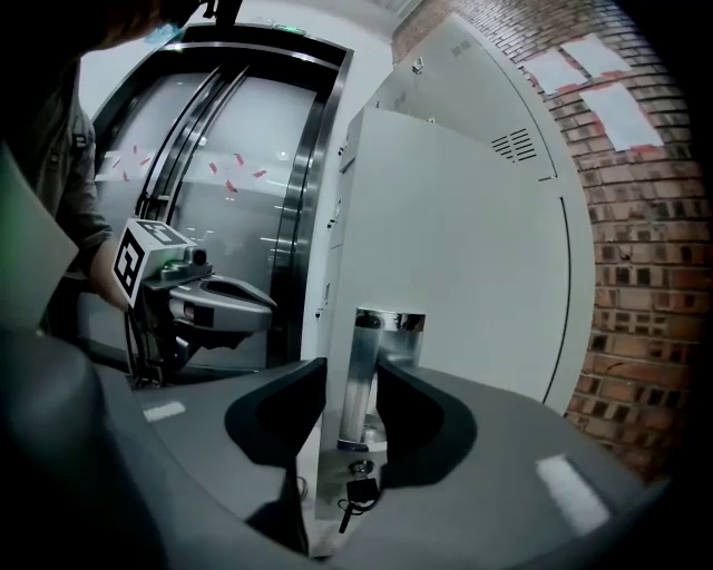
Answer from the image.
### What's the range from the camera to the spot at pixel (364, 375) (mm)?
95 millimeters

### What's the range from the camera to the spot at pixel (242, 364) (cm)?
86.8 centimeters

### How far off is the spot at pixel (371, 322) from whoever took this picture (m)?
0.097 meters

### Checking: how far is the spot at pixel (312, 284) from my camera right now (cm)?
83.7 centimeters

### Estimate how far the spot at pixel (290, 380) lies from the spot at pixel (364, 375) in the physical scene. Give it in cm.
4.6 centimeters

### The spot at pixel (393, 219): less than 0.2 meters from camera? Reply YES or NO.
YES

